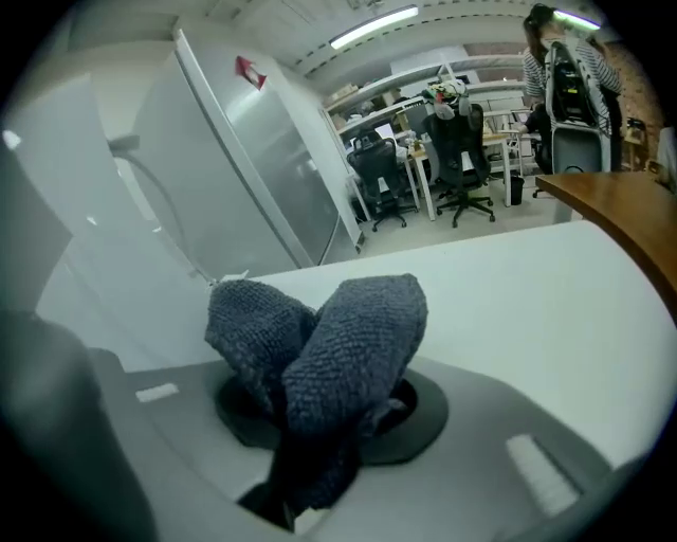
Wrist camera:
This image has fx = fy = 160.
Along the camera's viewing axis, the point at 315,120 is 5.6 feet out.
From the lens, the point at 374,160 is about 4.6 feet away.
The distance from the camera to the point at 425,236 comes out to 4.6 feet.
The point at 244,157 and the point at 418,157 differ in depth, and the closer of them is the point at 244,157.
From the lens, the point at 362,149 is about 4.3 feet away.
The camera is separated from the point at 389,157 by 4.5 feet.
